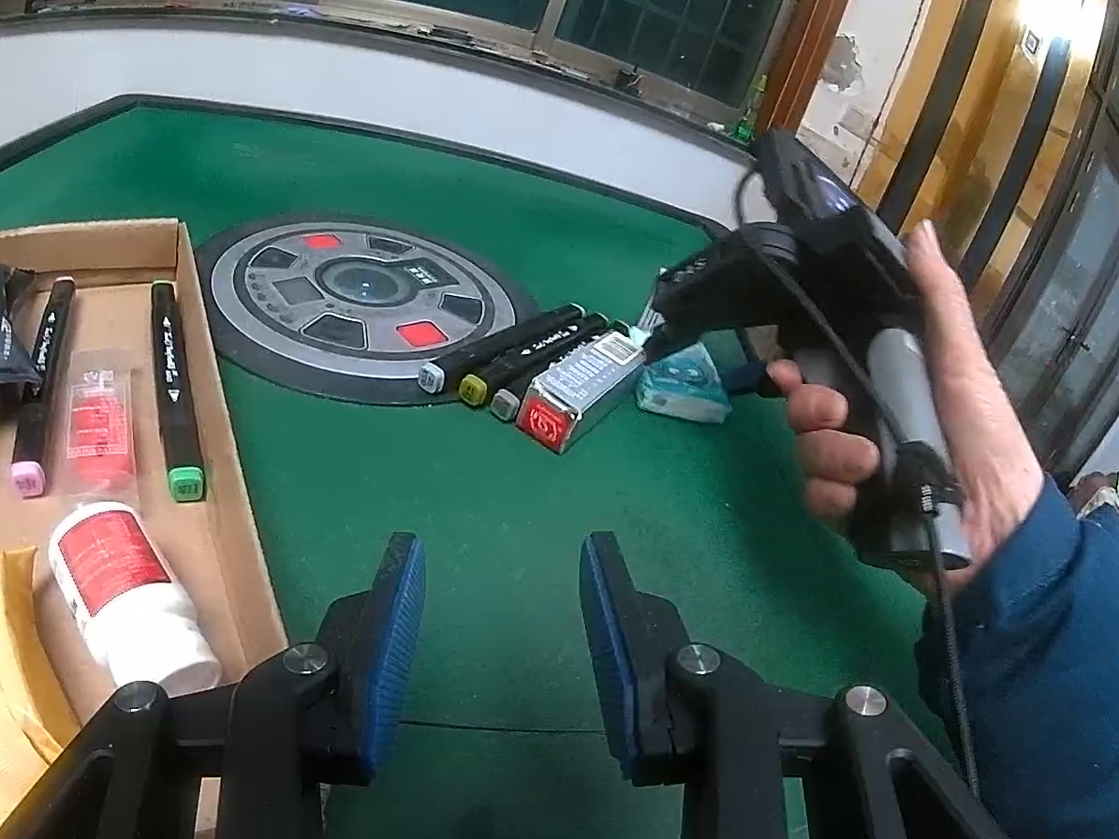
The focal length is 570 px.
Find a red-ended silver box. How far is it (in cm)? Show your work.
Pixel: (573, 393)
Endpoints: (557, 362), (603, 412)
Apparent span = √((603 − 557)² + (412 − 362)²) = 68 px
True span ≈ 3.2 cm
Depth = focal length × true span / apparent span = 570 × 3.2 / 68 = 26.8 cm
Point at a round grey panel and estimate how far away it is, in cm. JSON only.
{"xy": [364, 304], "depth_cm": 31.6}
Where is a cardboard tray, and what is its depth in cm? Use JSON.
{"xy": [27, 234], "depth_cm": 21.4}
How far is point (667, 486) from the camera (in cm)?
26.8
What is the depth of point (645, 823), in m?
0.137
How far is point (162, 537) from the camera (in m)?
0.166
